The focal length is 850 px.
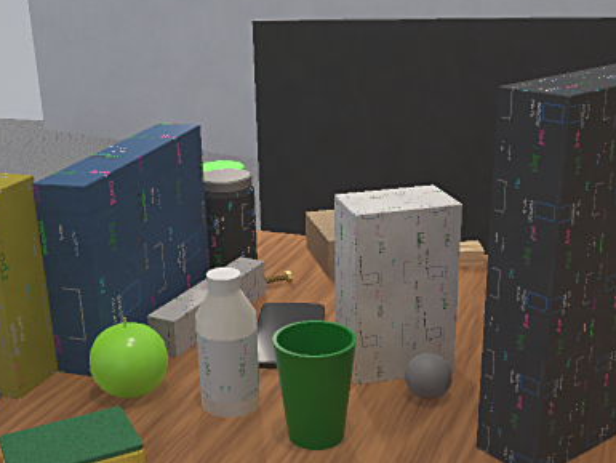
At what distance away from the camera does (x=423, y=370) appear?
774 mm

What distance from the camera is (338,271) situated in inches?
33.09

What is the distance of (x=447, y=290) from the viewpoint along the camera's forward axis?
0.813m

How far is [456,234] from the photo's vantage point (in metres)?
0.797

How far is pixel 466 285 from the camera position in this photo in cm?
105.3

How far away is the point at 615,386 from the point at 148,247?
0.479 m

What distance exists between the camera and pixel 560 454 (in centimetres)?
68.7

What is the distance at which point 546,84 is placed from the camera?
24.52 inches

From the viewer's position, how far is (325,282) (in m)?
1.071

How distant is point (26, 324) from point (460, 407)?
41.6cm

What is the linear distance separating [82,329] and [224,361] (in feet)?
0.557

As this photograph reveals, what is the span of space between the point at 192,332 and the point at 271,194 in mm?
603

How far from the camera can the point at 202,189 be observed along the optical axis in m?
1.044

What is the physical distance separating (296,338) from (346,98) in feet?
2.326

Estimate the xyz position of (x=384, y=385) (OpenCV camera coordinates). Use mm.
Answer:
(74, 148, 821)

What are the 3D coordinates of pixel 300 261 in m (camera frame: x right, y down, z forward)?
(-0.011, 0.041, 1.142)

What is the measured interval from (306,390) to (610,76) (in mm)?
331

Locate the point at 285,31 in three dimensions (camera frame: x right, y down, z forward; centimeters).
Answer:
(-3.7, -32.0, 137.6)
